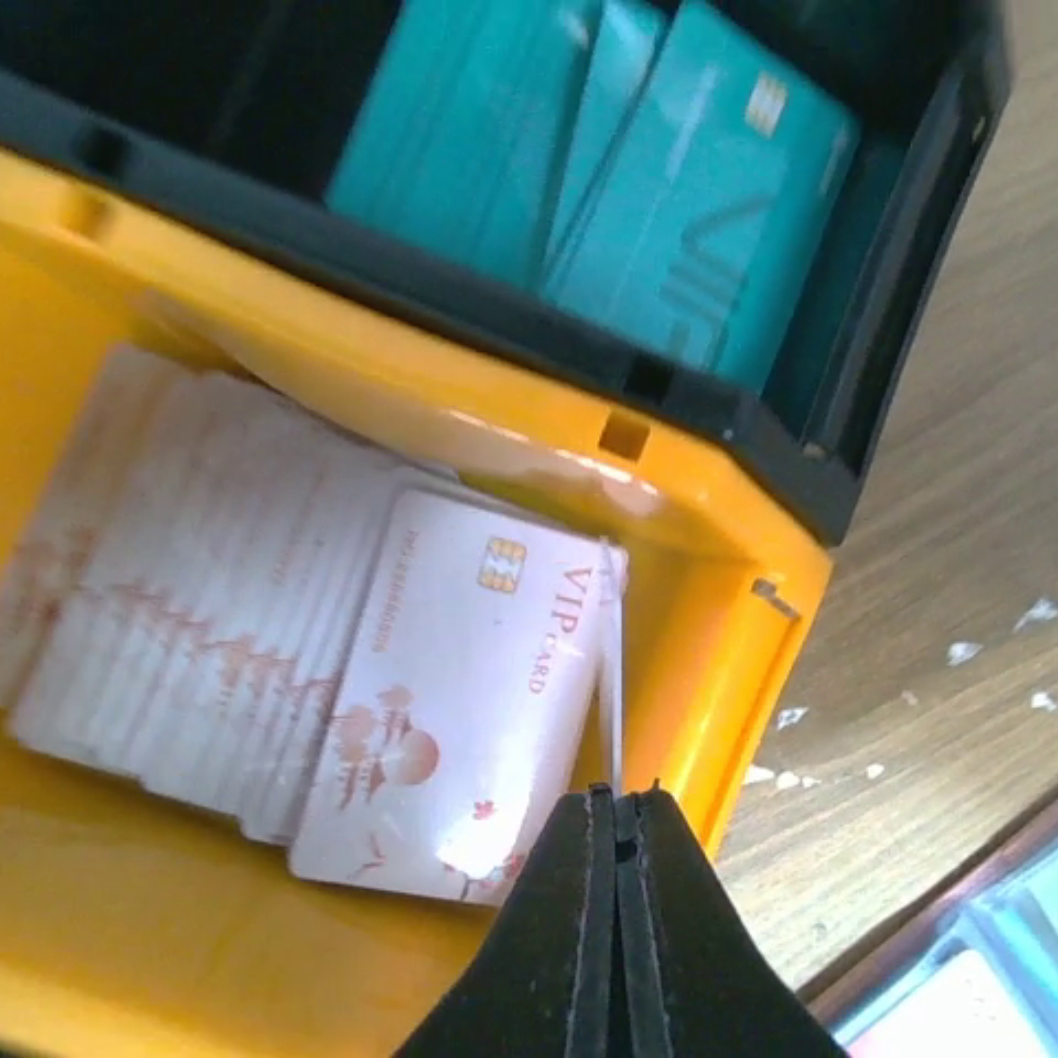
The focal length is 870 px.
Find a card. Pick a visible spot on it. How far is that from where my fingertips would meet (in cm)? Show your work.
Where the fingertips would meet: pixel (620, 848), depth ≈ 9.5 cm
Card: pixel (448, 759), depth ≈ 19.0 cm
Forward = object depth - fingertip depth = 19.0 - 9.5 = 9.5 cm
Right of the fingertips ≈ -3.7 cm
Down from the fingertips ≈ 1.4 cm
Distance = √(forward² + right² + down²) = √(9.5² + (-3.7)² + 1.4²) = 10.3 cm
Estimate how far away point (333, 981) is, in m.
0.154
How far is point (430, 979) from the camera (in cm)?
16.9
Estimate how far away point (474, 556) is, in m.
0.190
